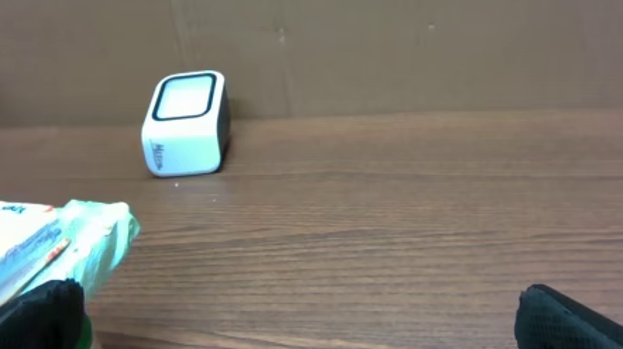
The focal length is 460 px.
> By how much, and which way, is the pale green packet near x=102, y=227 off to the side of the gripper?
left by 114 mm
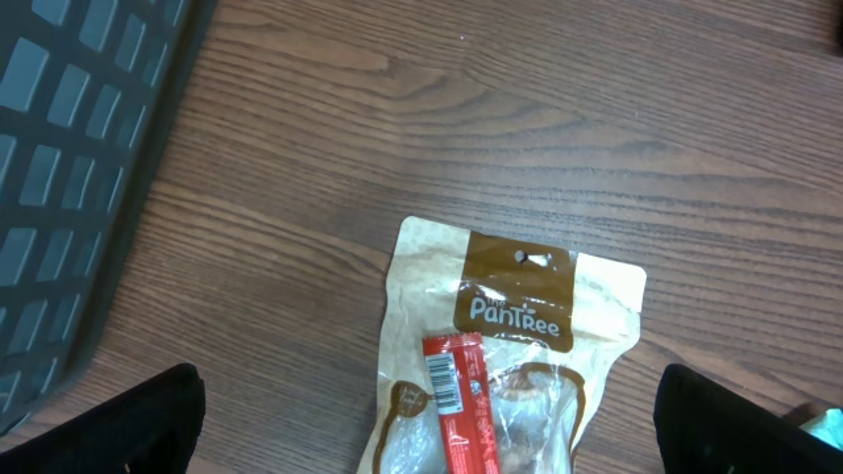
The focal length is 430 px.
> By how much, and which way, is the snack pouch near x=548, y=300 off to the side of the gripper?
right by 76 mm
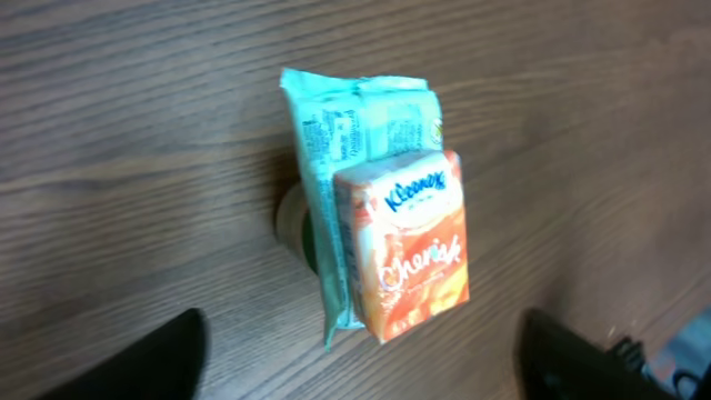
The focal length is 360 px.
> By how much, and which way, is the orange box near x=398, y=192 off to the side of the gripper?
right by 17 mm
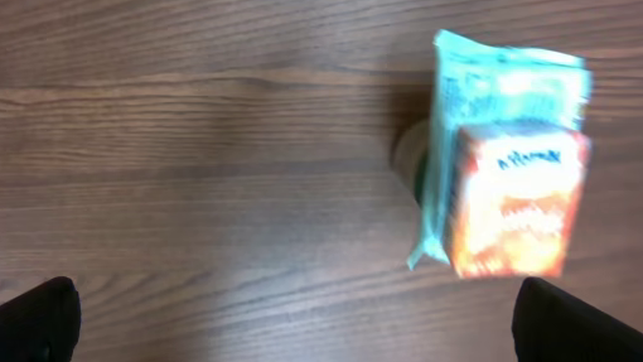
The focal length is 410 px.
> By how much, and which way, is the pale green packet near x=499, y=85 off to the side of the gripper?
right by 104 mm
